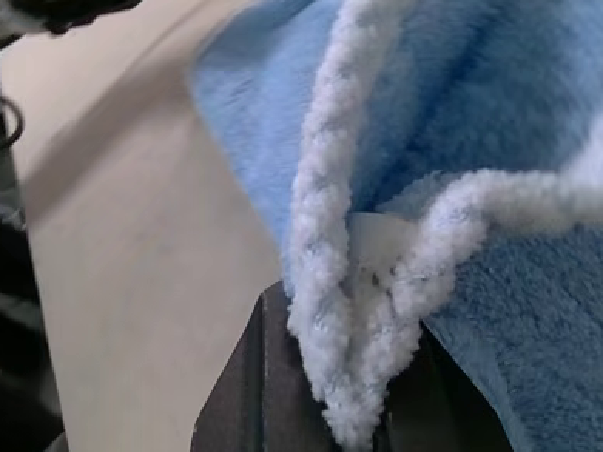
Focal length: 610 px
Input: pixel (85, 229) further from lens than pixel (323, 304)
Reply YES or NO.
Output: YES
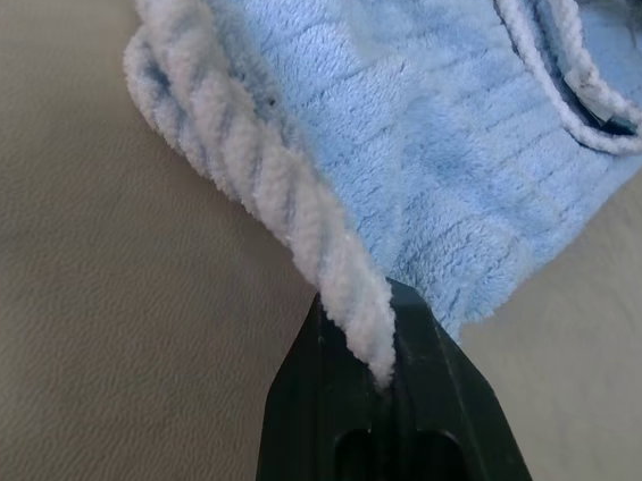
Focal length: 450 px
Input: pixel (407, 159) further from lens than pixel (557, 455)
Reply YES or NO.
Output: NO
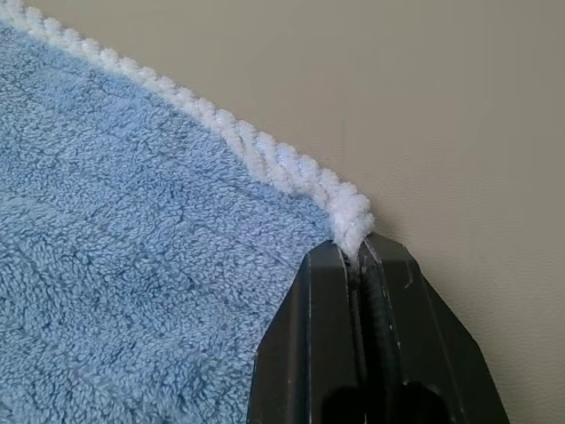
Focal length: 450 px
Input: pixel (251, 342) further from lens than pixel (422, 303)
Reply YES or NO.
Output: YES
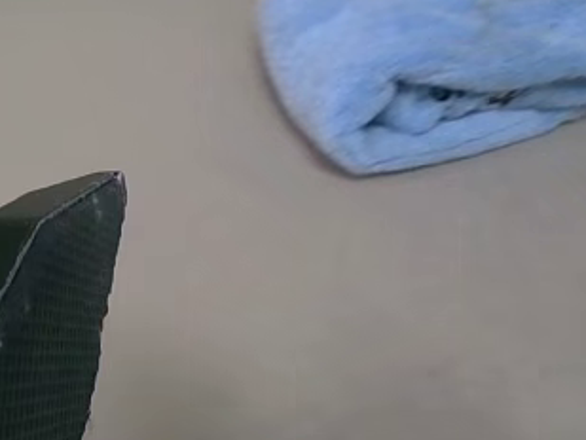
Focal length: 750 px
Input: pixel (416, 175) further from lens than pixel (234, 78)
Reply YES or NO.
Output: NO
